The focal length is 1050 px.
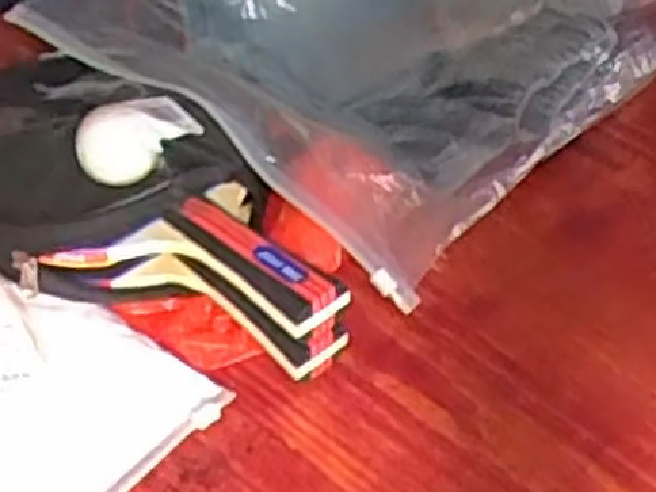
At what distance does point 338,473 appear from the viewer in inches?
18.76

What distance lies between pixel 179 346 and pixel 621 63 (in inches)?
13.07

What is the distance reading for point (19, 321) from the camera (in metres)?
0.471

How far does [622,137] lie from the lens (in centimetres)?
65.2

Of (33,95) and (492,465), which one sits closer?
(492,465)

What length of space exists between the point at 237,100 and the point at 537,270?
0.622 ft

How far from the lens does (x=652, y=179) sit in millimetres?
630

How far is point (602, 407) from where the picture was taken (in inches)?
19.96

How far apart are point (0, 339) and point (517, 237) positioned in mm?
280

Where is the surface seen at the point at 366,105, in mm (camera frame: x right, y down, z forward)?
(23, -84, 625)

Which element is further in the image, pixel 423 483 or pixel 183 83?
pixel 183 83

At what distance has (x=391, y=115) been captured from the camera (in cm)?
62.6

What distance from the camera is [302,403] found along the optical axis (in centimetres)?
50.2

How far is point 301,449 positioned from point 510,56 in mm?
283

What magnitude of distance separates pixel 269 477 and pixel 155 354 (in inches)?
3.22

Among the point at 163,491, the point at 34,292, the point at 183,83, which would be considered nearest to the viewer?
the point at 163,491

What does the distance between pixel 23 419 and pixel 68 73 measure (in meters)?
0.217

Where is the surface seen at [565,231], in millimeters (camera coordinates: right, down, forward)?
(136, -8, 593)

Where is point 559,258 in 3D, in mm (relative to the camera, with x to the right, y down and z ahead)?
(129, 7, 578)

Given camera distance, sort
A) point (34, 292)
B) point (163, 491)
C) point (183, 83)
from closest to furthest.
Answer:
1. point (163, 491)
2. point (34, 292)
3. point (183, 83)

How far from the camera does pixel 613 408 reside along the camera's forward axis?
506mm

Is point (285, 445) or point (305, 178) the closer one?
point (285, 445)

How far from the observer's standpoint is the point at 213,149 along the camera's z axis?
1.753ft
